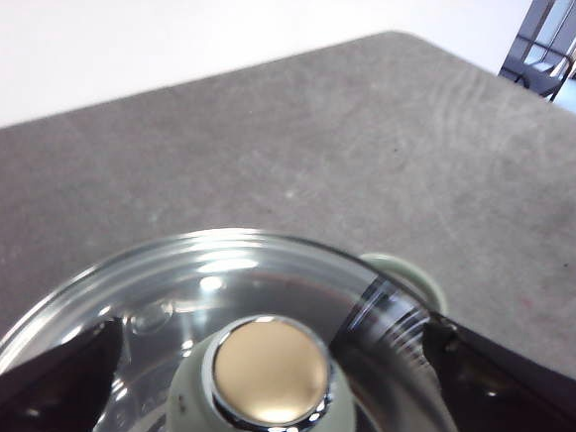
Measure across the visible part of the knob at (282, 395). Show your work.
Physical size ~ 6.9 cm
Endpoints: (170, 395), (351, 395)
Size in pixels = 351 - 170 = 181 px
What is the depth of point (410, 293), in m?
0.261
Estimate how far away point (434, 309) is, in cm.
25.7
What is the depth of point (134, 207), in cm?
47.1
